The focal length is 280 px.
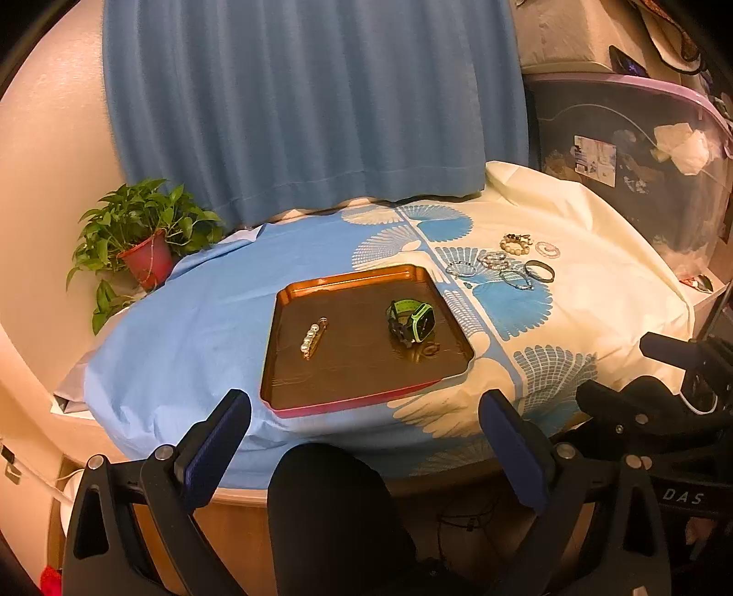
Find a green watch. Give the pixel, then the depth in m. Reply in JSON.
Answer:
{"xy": [413, 322], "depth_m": 0.329}

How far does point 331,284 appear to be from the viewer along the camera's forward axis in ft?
1.58

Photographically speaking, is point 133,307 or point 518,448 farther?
point 133,307

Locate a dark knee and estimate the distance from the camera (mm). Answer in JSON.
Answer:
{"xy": [330, 514], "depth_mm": 200}

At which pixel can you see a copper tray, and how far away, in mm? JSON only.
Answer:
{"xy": [293, 367], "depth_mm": 346}

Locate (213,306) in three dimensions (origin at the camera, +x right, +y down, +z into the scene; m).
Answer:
(-0.292, -0.009, 0.489)

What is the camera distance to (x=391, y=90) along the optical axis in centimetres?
56.2

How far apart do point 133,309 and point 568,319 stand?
79.6 cm

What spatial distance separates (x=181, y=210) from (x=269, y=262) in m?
0.30

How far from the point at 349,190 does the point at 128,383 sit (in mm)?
745

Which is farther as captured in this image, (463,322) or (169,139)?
(169,139)

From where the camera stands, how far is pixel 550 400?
29.6cm

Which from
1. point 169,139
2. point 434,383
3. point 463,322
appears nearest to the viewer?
point 434,383

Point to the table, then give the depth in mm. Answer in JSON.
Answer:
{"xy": [237, 298], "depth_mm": 499}

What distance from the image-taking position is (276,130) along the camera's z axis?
64.5cm

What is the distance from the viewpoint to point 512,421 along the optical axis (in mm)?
85

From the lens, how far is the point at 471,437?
1.007 feet

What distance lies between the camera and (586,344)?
29.1cm

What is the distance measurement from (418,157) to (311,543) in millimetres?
837

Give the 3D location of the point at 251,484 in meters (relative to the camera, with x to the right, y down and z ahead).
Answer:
(-0.162, 0.246, 0.323)

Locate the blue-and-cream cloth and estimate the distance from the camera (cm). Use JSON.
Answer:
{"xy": [183, 330], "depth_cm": 43.6}

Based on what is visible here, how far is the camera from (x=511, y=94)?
1.808 feet

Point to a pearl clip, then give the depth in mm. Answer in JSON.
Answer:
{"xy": [313, 338], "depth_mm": 377}
